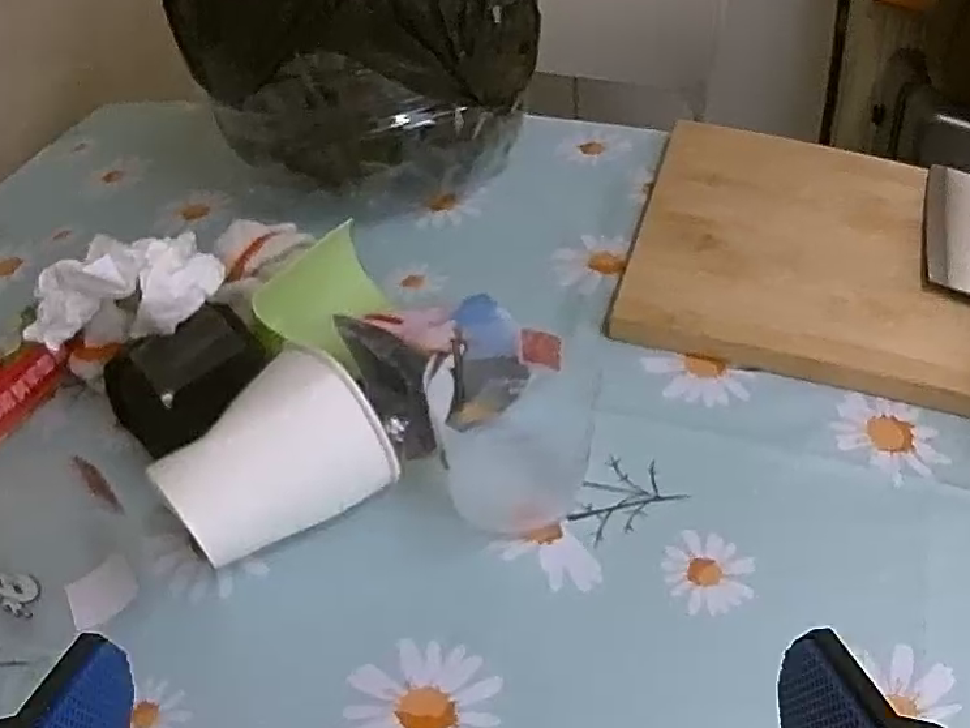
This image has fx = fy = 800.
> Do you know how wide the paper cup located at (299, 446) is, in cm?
About 6.3 cm, judging by the image.
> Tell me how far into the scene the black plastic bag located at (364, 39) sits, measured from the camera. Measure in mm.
The camera is 412 mm from the black plastic bag located at (364, 39).
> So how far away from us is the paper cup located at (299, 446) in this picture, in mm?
About 326 mm from the camera.
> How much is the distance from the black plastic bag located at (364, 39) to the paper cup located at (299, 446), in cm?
About 23.9 cm.
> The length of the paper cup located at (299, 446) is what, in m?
close to 0.091 m
